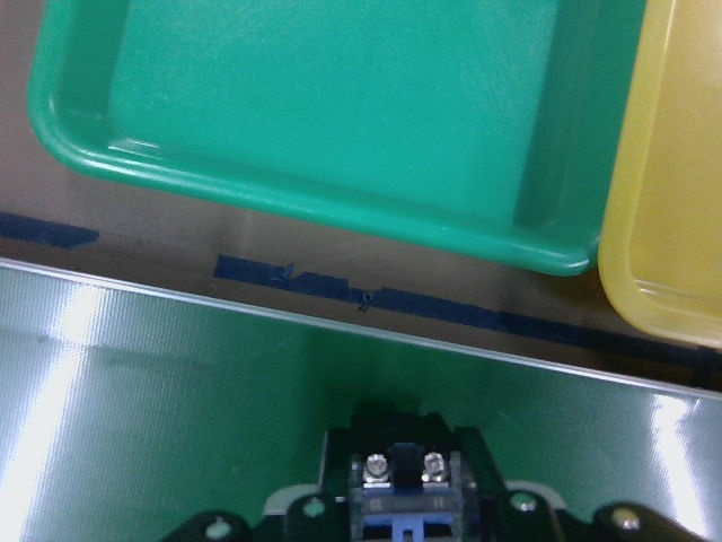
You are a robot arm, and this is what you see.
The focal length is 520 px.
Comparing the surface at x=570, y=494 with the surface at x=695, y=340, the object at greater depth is the surface at x=695, y=340.
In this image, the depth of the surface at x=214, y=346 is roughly 16.4 cm.
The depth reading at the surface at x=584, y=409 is 18.3 cm.
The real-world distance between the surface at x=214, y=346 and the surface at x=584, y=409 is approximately 12.7 cm.
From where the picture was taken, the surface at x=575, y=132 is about 25.1 cm away.
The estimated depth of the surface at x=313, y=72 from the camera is 23.4 cm.
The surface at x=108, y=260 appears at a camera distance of 22.4 cm.
